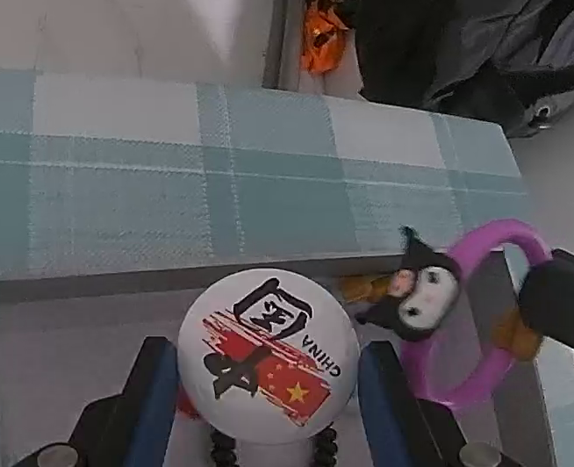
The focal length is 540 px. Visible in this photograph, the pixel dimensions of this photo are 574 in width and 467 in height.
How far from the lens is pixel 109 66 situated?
0.734m

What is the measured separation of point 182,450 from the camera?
0.571ft

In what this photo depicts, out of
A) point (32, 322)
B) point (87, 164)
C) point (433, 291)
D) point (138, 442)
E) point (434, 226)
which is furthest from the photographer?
point (434, 226)

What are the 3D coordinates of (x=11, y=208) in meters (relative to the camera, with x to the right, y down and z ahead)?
(-0.099, -0.009, 0.177)

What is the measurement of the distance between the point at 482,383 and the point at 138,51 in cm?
75.8

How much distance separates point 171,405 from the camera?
0.109 meters

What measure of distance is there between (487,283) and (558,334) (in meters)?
0.081

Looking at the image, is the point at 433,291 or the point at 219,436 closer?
the point at 433,291

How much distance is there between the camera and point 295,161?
0.247 metres

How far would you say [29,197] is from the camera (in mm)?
181

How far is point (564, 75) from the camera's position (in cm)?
41.3

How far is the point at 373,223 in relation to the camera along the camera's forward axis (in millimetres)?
256

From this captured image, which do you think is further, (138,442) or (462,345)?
(462,345)

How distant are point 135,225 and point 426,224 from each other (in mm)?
149

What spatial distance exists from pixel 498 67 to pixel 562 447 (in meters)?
0.312

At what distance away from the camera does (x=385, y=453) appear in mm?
92

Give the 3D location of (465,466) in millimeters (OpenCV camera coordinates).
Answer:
(28, 36, 76)
